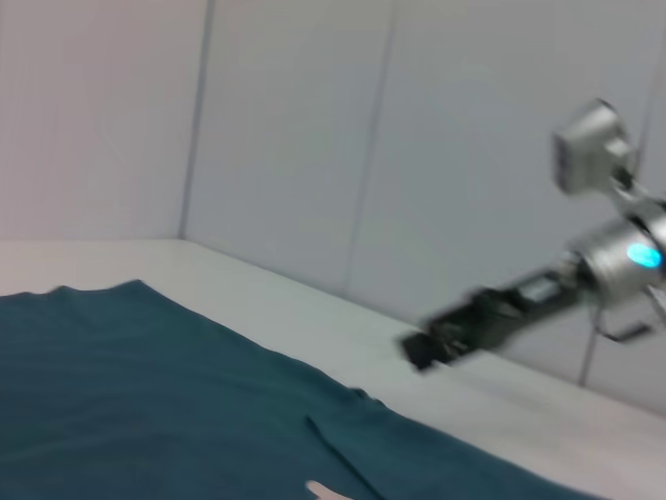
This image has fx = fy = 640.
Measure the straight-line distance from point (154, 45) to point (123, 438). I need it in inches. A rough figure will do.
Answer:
~32 in
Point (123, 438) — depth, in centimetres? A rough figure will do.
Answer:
The depth is 48 cm.
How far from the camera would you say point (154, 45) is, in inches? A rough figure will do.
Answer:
Close to 44 in.
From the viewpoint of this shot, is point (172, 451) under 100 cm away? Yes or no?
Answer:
Yes
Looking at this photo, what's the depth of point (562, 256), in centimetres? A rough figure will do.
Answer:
The depth is 88 cm.
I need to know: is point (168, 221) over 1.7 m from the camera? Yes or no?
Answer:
No
